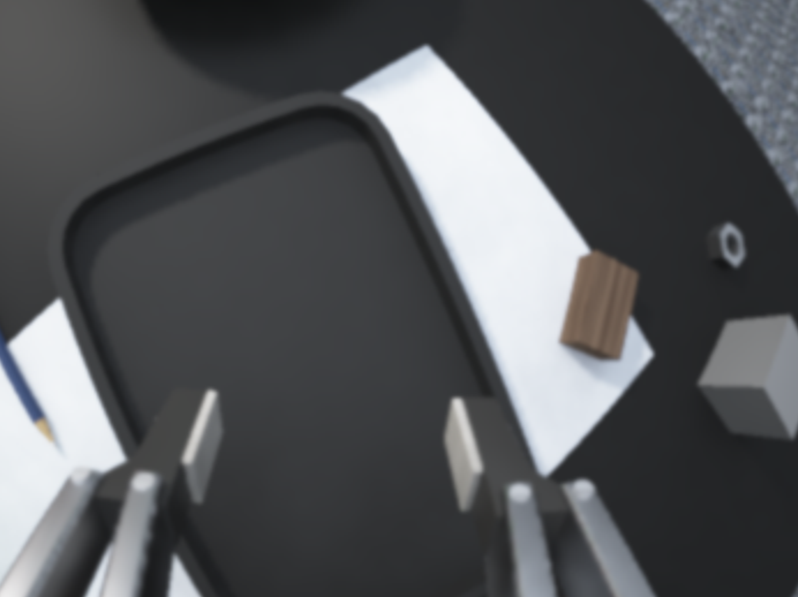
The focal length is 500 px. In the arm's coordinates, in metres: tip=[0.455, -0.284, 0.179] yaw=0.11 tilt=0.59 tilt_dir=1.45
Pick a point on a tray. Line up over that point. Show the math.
Tray: at (303, 367)
Going straight down, the gripper lands at: (306, 394)
Gap right in the picture ≈ -0.002 m
Gap up in the picture ≈ 0.011 m
Picture right, in the arm's axes = (cos(yaw), sin(yaw)) = (cos(0.11), sin(0.11)) = (0.994, 0.110)
Picture up, in the arm's axes = (-sin(yaw), cos(yaw)) = (-0.110, 0.994)
Move = gap right × picture right + gap up × picture up = -0.002 × (0.994, 0.110) + 0.011 × (-0.110, 0.994) = (-0.003, 0.011) m
Target = tip + move = (0.455, -0.284) + (-0.003, 0.011) = (0.452, -0.273) m
Distance to move = √((-0.003)² + 0.011²) = 0.011 m
Lined up before moving (within 0.02 m)? 0.011 < 0.02, so yes
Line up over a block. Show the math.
Block: at (598, 307)
Going straight down, the gripper lands at: (306, 394)
Gap right in the picture ≈ 0.141 m
Gap up in the picture ≈ 0.043 m
Picture right, in the arm's axes = (cos(yaw), sin(yaw)) = (cos(0.11), sin(0.11)) = (0.994, 0.110)
Picture up, in the arm's axes = (-sin(yaw), cos(yaw)) = (-0.110, 0.994)
Move = gap right × picture right + gap up × picture up = 0.141 × (0.994, 0.110) + 0.043 × (-0.110, 0.994) = (0.135, 0.058) m
Target = tip + move = (0.455, -0.284) + (0.135, 0.058) = (0.590, -0.226) m
Distance to move = √(0.135² + 0.058²) = 0.147 m
Lined up before moving (within 0.02 m)? 0.147 ≥ 0.02, so no
